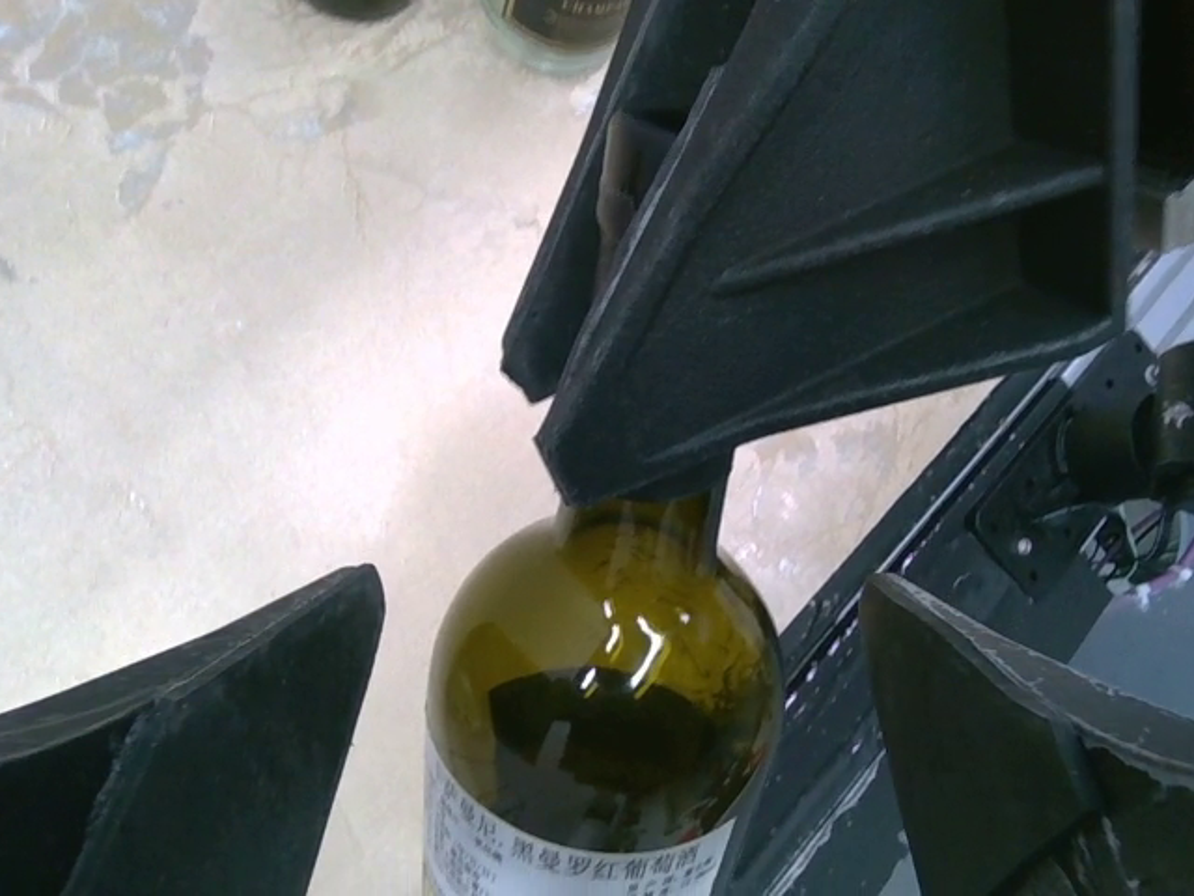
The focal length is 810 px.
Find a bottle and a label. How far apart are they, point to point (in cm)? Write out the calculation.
Bottle: pixel (601, 710), depth ≈ 13.6 cm
Label: pixel (487, 859), depth ≈ 14.9 cm
Offset in the image plane ≈ 3.9 cm
Depth offset = 14.9 - 13.6 = 1.3 cm
Total distance = sqrt(offset in the image plane^2 + depth offset^2) = sqrt(3.9^2 + 1.3^2) = 4.1 cm
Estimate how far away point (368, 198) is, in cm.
39.6
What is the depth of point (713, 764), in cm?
14.3
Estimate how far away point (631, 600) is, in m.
0.139
